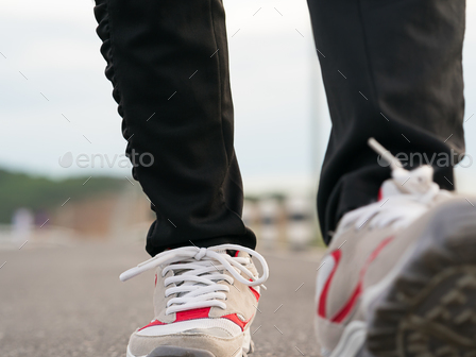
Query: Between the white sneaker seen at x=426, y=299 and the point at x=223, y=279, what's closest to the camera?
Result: white sneaker seen at x=426, y=299
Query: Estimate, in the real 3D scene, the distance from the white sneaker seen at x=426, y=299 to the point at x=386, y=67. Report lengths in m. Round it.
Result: 0.21
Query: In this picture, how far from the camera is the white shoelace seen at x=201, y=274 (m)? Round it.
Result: 0.90
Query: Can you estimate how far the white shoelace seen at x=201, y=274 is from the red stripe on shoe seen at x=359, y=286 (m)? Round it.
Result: 0.31
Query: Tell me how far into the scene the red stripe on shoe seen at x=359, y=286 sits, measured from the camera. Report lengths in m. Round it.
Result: 0.61
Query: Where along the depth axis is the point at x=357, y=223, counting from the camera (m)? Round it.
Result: 0.66
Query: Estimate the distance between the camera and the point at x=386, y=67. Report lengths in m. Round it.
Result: 0.68
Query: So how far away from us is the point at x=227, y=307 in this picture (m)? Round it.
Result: 0.89
